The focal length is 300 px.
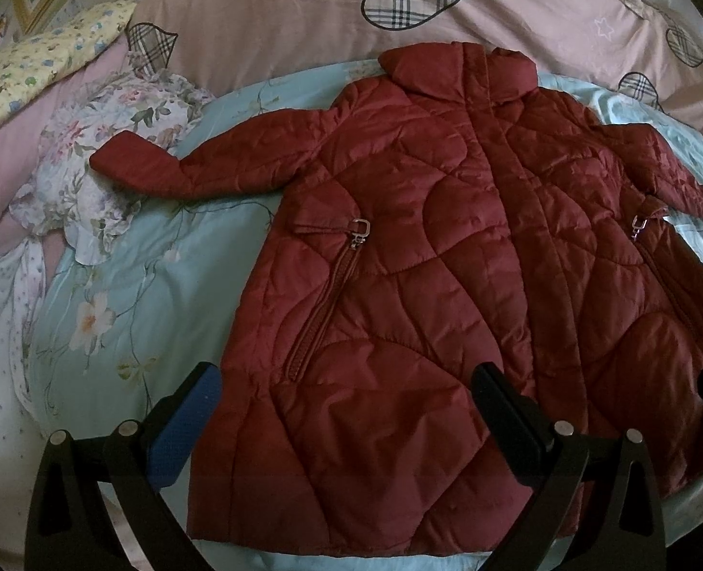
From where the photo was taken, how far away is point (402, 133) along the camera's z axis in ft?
1.09

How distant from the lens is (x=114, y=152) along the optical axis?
334mm

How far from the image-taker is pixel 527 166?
11.39 inches

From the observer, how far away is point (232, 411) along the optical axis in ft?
0.56

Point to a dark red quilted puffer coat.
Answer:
(436, 262)

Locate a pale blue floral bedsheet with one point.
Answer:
[119, 300]

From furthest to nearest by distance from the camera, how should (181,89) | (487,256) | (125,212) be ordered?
(181,89) > (125,212) > (487,256)

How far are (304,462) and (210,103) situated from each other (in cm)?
67.0

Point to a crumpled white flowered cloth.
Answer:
[115, 127]

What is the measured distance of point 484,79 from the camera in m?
0.34

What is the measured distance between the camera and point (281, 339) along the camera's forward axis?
0.21 meters

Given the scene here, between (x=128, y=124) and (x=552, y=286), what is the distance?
0.69m

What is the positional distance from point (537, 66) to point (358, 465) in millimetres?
688

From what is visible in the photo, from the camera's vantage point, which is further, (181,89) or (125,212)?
(181,89)

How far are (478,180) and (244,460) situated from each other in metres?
0.33

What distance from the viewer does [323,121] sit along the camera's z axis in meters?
0.34

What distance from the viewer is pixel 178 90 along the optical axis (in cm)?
45.9

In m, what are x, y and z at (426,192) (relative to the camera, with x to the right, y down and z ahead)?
(0.075, -0.093, 0.280)

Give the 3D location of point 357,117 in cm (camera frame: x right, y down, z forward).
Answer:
(0.9, -22.7, 35.3)

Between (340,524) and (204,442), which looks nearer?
(340,524)
